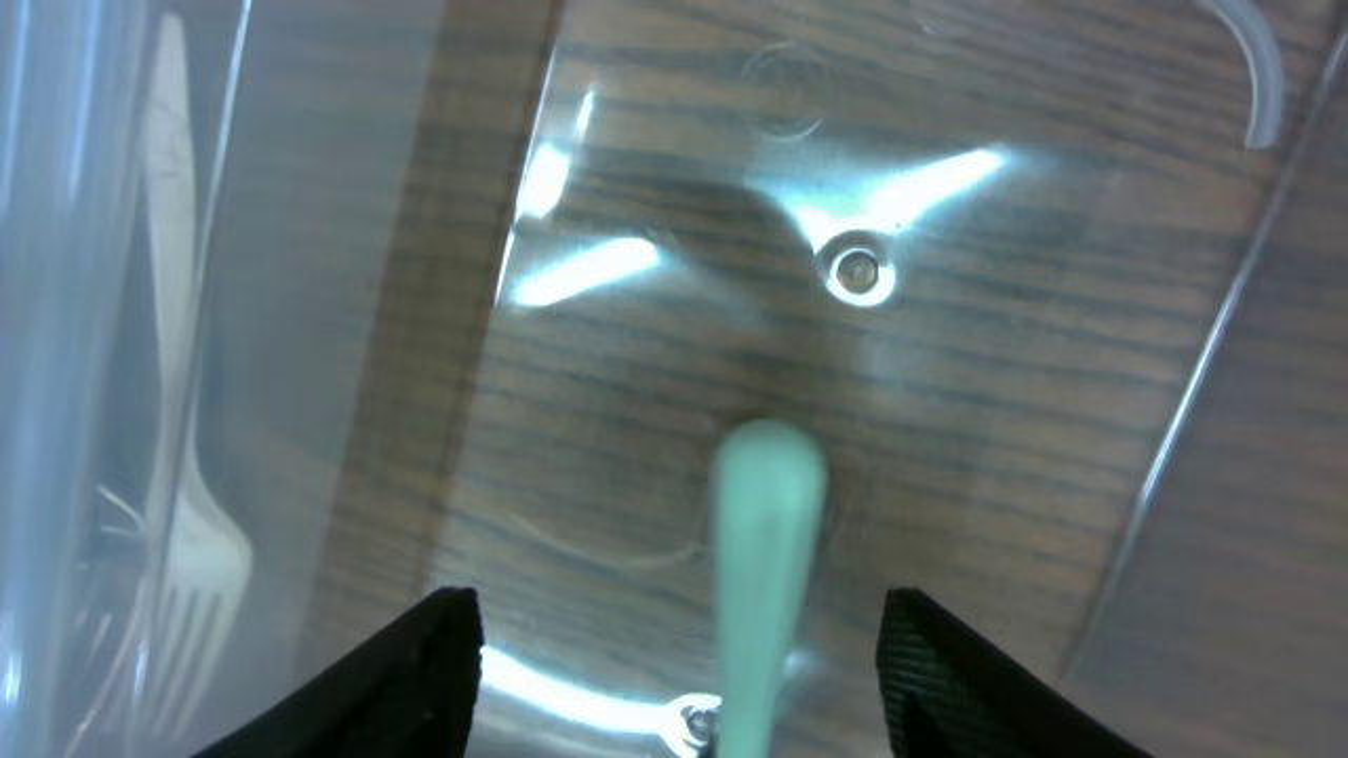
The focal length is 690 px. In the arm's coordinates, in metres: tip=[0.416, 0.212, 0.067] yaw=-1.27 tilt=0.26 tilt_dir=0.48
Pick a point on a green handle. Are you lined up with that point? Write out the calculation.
Green handle: pixel (769, 472)
Spot straight below the gripper: (684, 466)
Gap right in the image: about 0.021 m
Gap up in the image: about 0.002 m
Image right, in the arm's axes = (cos(yaw), sin(yaw)) = (cos(-1.27), sin(-1.27)) = (0.296, -0.955)
Image up, in the arm's axes = (-sin(yaw), cos(yaw)) = (0.955, 0.296)
Move = gap right * image right + gap up * image up = 0.021 * (0.296, -0.955) + 0.002 * (0.955, 0.296) = (0.008, -0.019) m
Target = tip + move = (0.416, 0.212) + (0.008, -0.019) = (0.424, 0.193) m
Distance to move = sqrt(0.008^2 + (-0.019)^2) = 0.021 m
Lined up (within 0.02 m)? 0.021 >= 0.02, so no
